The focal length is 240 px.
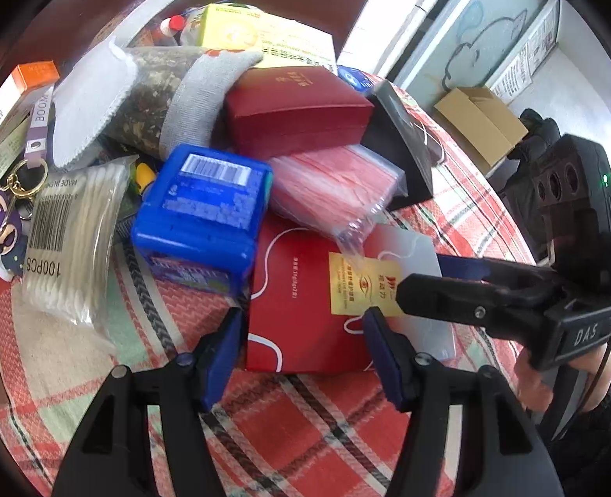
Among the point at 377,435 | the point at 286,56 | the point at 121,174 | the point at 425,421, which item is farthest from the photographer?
the point at 286,56

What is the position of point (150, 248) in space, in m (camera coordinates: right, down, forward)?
(-0.060, 0.000, 0.079)

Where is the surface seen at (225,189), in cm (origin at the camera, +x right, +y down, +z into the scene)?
(-3.4, -2.5, 9.5)

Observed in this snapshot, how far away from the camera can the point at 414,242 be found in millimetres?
170

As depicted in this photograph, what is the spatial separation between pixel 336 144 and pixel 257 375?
139mm

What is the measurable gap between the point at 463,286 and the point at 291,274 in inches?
3.27

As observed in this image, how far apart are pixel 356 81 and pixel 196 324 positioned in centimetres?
33.6

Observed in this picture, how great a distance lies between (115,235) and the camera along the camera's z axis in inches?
4.17

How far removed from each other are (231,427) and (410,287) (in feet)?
0.359

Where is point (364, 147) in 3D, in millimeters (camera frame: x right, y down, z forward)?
(41, -71, 154)

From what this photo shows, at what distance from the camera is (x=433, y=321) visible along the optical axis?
0.136 m

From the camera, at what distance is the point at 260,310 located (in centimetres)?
10.9

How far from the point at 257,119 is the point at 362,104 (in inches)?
2.39

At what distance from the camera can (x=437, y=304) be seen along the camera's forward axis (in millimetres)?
88

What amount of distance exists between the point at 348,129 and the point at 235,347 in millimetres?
132

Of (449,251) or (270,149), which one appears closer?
(270,149)

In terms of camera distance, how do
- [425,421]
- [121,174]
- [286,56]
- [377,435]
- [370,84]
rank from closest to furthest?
[425,421] → [121,174] → [377,435] → [286,56] → [370,84]

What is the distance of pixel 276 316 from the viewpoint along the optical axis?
0.110 m

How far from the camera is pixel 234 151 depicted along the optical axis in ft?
0.384

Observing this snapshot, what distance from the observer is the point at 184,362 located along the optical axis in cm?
7.0

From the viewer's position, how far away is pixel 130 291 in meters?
0.103

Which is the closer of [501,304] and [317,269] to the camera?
[501,304]

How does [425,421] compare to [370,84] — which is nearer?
[425,421]
